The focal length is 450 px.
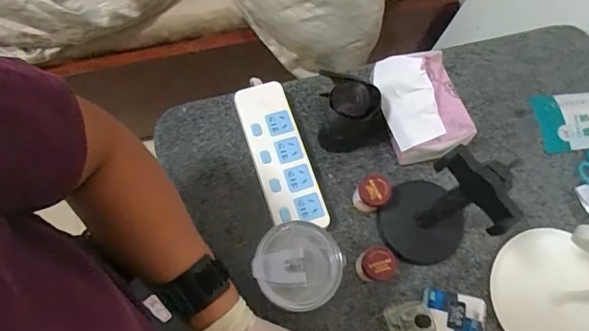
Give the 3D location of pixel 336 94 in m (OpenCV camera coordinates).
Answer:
(0.051, -0.087, 0.546)

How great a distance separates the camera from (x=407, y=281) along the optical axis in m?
0.59

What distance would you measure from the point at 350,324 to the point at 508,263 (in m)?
0.23

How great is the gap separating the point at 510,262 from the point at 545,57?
33.9 cm

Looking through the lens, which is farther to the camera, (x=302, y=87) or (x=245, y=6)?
(x=245, y=6)

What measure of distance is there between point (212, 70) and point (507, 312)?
2.479 ft

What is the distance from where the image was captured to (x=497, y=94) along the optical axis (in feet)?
2.26

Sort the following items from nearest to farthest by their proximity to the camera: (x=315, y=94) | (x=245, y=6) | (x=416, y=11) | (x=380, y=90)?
(x=380, y=90), (x=315, y=94), (x=245, y=6), (x=416, y=11)

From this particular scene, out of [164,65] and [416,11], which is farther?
[416,11]

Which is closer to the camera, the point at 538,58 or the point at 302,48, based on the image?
the point at 538,58

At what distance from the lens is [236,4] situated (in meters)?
0.94

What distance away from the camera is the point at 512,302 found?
586 millimetres

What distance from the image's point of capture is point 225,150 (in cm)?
62.8

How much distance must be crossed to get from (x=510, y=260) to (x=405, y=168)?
180mm

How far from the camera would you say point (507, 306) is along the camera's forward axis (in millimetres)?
585

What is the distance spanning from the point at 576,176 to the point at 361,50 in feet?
1.73

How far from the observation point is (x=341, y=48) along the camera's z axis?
3.279 feet

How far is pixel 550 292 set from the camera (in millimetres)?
590

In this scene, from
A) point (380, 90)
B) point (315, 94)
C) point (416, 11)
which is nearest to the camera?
point (380, 90)

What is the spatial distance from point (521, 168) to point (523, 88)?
0.430 ft

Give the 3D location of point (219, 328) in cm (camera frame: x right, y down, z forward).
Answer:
(-6.6, 14.1, 38.8)

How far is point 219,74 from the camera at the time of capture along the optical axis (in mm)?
1031

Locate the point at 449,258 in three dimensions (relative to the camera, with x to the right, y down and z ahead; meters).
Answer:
(0.205, 0.124, 0.601)
